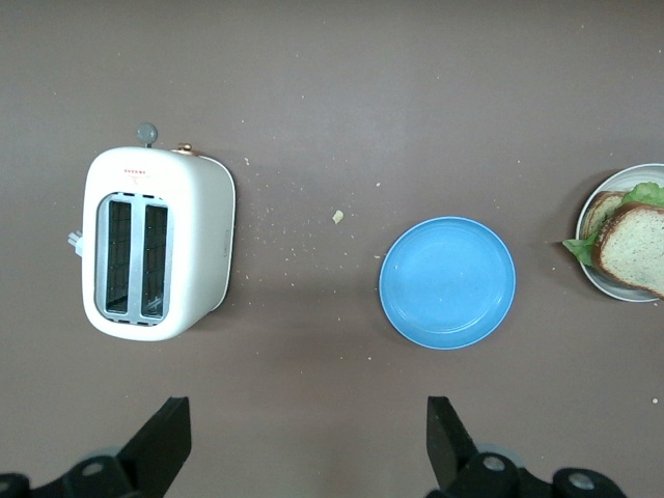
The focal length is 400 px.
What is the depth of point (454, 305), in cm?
61.0
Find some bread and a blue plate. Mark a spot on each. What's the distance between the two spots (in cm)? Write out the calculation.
Bread: pixel (628, 249), depth ≈ 52.9 cm
Blue plate: pixel (448, 275), depth ≈ 60.4 cm
Gap across the image ≈ 22.2 cm
Depth gap = 60.4 − 52.9 = 7.5 cm
Total distance = √(gap across the image² + depth gap²) = √(22.2² + 7.5²) = 23.4 cm
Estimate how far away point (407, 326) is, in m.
0.611
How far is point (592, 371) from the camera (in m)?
0.625
